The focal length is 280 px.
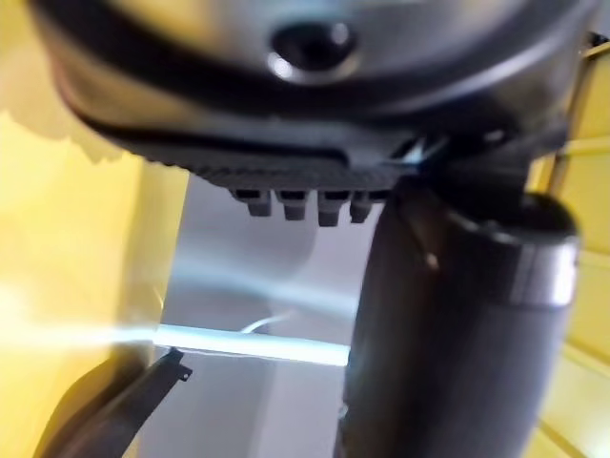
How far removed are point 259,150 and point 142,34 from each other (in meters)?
0.02

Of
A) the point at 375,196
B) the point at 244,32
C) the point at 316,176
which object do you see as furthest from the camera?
the point at 375,196

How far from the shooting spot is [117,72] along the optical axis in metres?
0.04

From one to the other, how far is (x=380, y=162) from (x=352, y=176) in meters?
0.01

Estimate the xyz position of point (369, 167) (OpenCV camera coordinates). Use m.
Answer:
(0.010, -0.015, 0.056)

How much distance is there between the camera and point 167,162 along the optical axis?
0.203ft

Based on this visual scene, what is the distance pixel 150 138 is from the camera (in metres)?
0.05

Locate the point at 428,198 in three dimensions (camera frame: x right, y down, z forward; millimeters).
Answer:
(20, -8, 50)

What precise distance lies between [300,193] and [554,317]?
0.276ft

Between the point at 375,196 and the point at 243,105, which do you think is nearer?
the point at 243,105

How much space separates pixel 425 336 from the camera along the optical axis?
0.162ft

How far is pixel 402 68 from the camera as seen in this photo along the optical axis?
0.04 meters

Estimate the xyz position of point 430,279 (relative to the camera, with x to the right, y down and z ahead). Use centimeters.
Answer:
(1.9, 0.6, 4.8)

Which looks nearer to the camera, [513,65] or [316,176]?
[513,65]

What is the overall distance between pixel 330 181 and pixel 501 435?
59 millimetres

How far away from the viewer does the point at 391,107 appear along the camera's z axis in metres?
0.04

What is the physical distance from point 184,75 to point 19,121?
17.0 cm

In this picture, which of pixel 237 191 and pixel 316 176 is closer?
pixel 316 176

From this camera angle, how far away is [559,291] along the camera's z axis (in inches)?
1.65

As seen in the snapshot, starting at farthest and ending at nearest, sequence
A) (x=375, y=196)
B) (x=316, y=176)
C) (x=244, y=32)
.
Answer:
(x=375, y=196)
(x=316, y=176)
(x=244, y=32)

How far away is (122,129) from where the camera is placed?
0.05 meters

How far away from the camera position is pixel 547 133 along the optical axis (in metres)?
0.05

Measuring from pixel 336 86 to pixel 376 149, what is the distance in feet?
0.04
